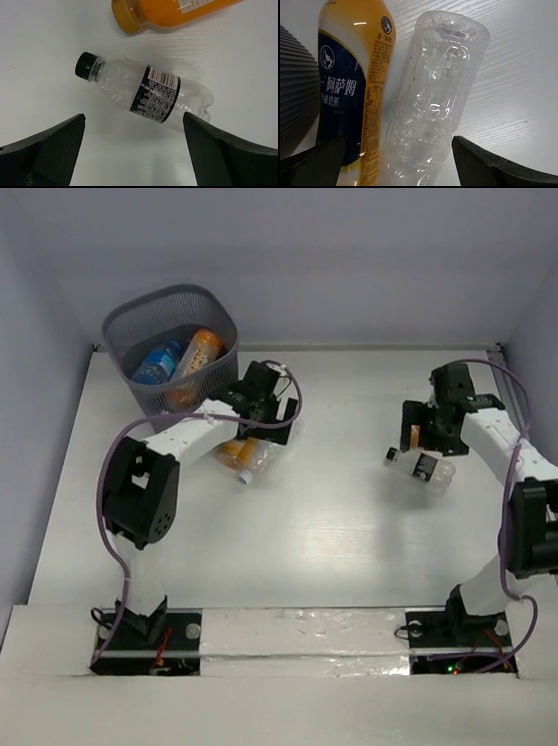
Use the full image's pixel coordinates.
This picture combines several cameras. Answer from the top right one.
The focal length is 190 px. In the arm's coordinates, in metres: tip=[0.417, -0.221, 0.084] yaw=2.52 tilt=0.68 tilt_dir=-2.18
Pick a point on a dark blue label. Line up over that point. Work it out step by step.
Dark blue label: pixel (352, 91)
Spot straight below the gripper: (399, 123)
Offset right in the image ≈ -0.035 m
Offset up in the image ≈ 0.037 m
Image right, in the arm's axes = (cos(yaw), sin(yaw)) = (cos(2.52), sin(2.52)) = (-0.813, 0.582)
Image up, in the arm's axes = (-sin(yaw), cos(yaw)) = (-0.582, -0.813)
Move = offset right * image right + offset up * image up = -0.035 * (-0.813, 0.582) + 0.037 * (-0.582, -0.813) = (0.007, -0.050) m
New position = tip + move = (0.417, -0.221) + (0.007, -0.050) = (0.424, -0.271) m
Distance to move = sqrt(0.007^2 + (-0.050)^2) = 0.050 m
Lined up before the move (within 0.02 m)? 0.050 >= 0.02, so no
